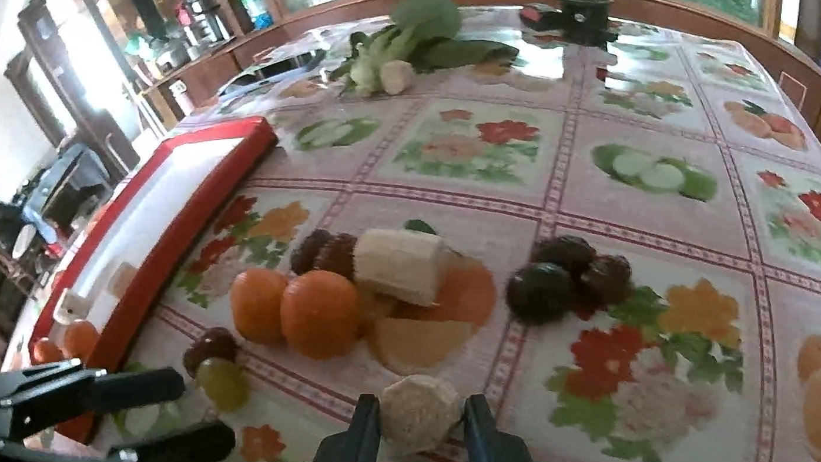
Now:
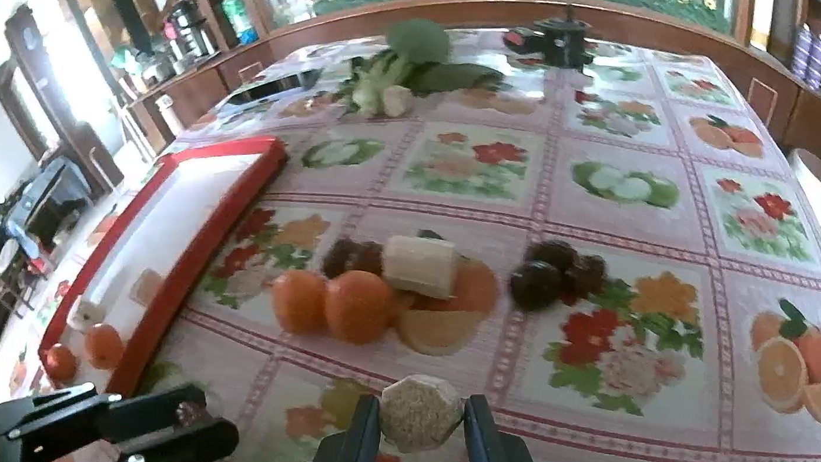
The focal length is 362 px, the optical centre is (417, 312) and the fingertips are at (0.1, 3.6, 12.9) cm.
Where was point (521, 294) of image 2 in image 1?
[522, 303]
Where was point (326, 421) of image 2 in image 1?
[283, 446]
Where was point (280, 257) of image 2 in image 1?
[254, 250]
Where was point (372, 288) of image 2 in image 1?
[336, 293]
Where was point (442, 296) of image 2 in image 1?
[424, 303]
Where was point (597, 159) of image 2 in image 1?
[623, 141]
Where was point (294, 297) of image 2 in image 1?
[250, 300]
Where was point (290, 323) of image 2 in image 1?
[246, 329]
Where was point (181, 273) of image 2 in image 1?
[153, 267]
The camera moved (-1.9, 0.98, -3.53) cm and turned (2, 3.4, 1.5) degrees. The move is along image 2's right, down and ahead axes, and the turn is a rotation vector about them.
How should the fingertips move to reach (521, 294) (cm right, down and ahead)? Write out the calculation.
In image 1: (522, 303)
Lens distortion: small
Corrected for the turn = (522, 303) rotated by (-2, -3.4, -1.5) degrees = (499, 313)
Shift in x = 499 - 521 = -22 px
Pixels from centre = 499 - 417 = 82 px
Depth = (focal length · move right - pixels from centre · move ahead) / shift = (362 · (-1.9) - 82 · (-3.53)) / (-22) = (-687.8 - (-289.46)) / (-22) = -398.34 / (-22) = 18.1 cm
Right of the camera = (x - centre x) · depth / focal length = (521 - 417) · 18.1 / 362 = 5.2 cm
Down from the camera = (y - centre y) · depth / focal length = (294 - 312) · 18.1 / 362 = -0.9 cm
From the fingertips = (right, down, depth) - fingertips = (5.2, -0.9, 18.1) - (0.1, 3.6, 12.9) = (5.1, -4.5, 5.2) cm
Between the fingers? no
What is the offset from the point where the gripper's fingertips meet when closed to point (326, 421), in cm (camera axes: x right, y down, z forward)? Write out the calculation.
In image 1: (283, 446)
Lens distortion: too large to triangulate
Estimated depth ≈ 17.0 cm
Right of the camera ≈ -4.5 cm
Down from the camera ≈ 5.4 cm
From the fingertips = (right, down, depth) - fingertips = (-4.5, 5.4, 17.0) - (0.1, 3.6, 12.9) = (-4.6, 1.8, 4.1) cm
Between the fingers? no
